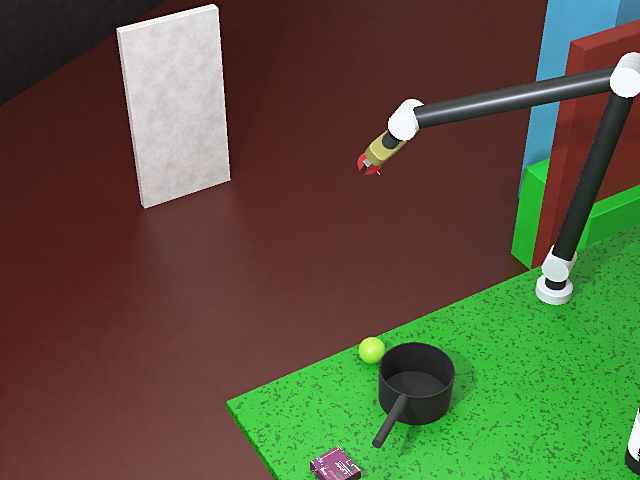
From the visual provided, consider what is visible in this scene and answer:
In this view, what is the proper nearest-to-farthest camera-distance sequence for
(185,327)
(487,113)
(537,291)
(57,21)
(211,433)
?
(487,113) < (537,291) < (211,433) < (185,327) < (57,21)

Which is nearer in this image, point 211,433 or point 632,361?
point 632,361

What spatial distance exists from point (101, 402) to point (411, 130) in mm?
1611

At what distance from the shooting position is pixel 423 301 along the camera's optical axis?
12.165ft

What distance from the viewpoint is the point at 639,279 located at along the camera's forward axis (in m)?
2.602

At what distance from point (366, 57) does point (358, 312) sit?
193.1 cm

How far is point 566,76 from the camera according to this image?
2157 millimetres

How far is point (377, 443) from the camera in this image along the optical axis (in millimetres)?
2031

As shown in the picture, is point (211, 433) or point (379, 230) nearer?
point (211, 433)

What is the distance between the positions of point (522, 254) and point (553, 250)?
4.619ft

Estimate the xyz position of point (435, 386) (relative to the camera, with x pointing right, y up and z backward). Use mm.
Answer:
(268, -340, -2304)

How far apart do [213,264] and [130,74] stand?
31.13 inches

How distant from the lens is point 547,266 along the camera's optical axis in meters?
2.468

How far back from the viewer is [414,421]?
7.251ft

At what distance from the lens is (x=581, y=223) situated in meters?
2.369

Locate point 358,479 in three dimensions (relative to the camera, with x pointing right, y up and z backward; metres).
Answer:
(0.082, -0.507, -2.103)

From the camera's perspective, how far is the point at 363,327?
3.600 metres

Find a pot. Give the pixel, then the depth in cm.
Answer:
(413, 379), 232.2 cm
